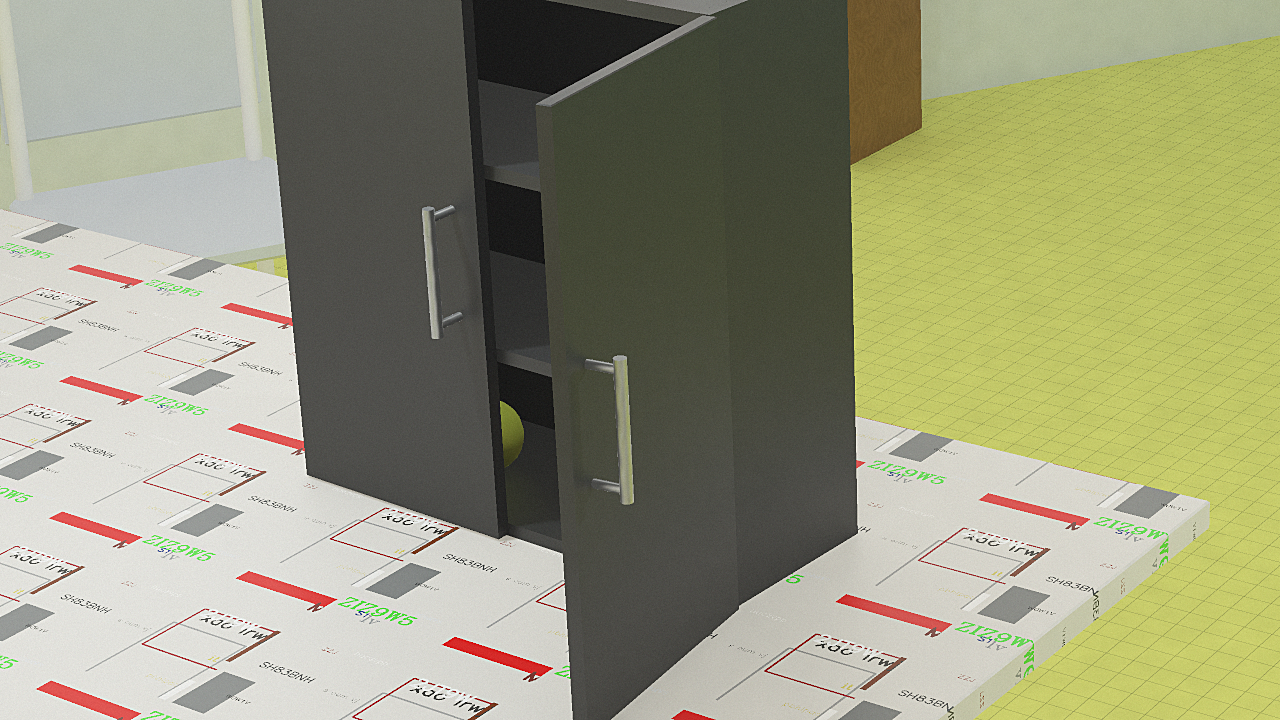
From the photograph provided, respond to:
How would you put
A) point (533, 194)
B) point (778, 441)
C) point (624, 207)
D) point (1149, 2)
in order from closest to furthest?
point (624, 207) → point (778, 441) → point (533, 194) → point (1149, 2)

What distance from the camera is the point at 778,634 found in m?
2.598

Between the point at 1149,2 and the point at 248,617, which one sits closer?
the point at 248,617

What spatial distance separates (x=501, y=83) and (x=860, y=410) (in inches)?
88.20

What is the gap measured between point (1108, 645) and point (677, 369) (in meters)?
1.917

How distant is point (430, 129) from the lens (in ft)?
8.768

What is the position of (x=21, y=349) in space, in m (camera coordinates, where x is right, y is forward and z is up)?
(-0.671, 3.290, 0.011)

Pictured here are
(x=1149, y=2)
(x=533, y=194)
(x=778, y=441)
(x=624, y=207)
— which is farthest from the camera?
(x=1149, y=2)

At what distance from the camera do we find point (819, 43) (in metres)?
2.565

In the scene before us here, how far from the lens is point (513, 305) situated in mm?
2828

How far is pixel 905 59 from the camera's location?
247.49 inches

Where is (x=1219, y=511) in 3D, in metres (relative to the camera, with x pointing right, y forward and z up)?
(0.883, 4.623, -0.231)

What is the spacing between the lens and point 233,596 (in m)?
2.713

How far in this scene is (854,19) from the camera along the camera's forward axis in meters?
6.096

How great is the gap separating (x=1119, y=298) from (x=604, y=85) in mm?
3278

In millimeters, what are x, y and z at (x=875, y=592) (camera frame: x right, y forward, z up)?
(207, 2663, -204)

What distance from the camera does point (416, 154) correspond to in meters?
2.695

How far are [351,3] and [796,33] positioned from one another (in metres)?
0.416

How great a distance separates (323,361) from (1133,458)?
2231 mm

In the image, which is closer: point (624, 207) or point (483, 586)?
point (624, 207)

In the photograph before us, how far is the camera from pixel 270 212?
15.422ft

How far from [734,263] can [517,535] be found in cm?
40.2
